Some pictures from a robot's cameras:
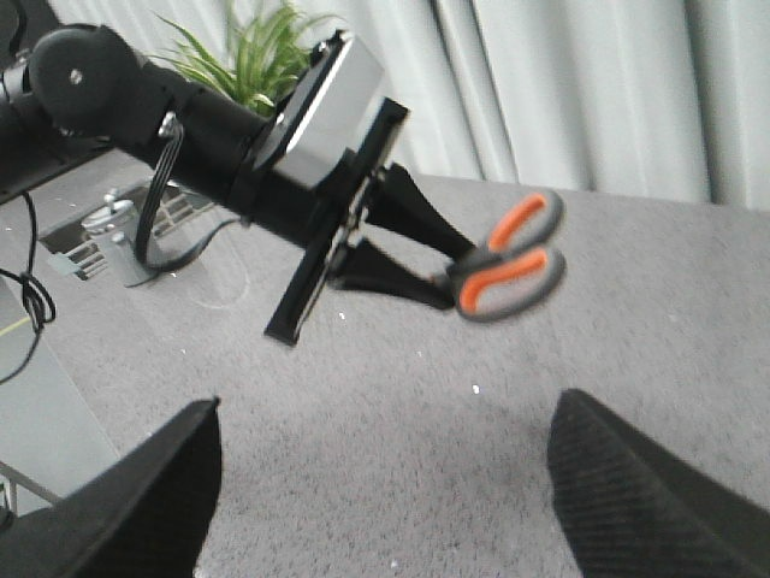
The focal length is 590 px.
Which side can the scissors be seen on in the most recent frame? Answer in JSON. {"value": "right"}
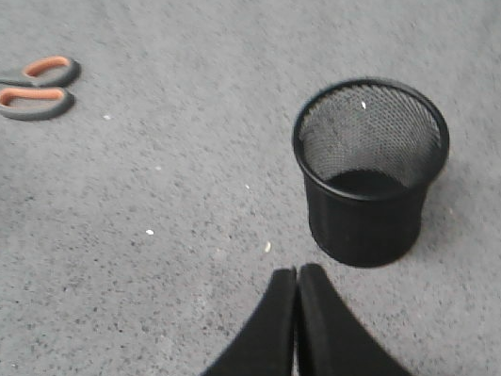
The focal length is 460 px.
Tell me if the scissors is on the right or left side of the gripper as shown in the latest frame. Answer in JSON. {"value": "left"}
